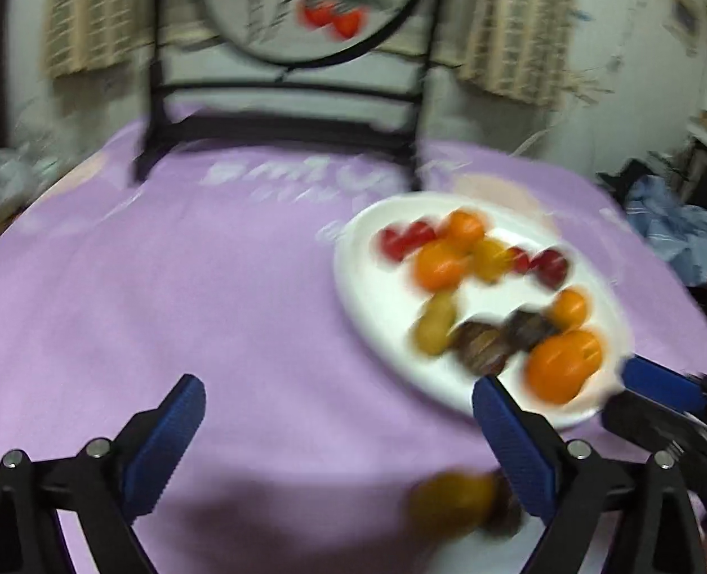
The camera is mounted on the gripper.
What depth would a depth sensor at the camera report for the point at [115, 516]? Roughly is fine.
4cm
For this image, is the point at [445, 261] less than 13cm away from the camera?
No
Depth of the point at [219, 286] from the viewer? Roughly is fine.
24cm
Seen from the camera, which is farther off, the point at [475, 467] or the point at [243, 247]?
The point at [243, 247]
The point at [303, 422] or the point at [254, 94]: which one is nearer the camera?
The point at [303, 422]
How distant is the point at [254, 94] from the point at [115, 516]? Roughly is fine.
108cm
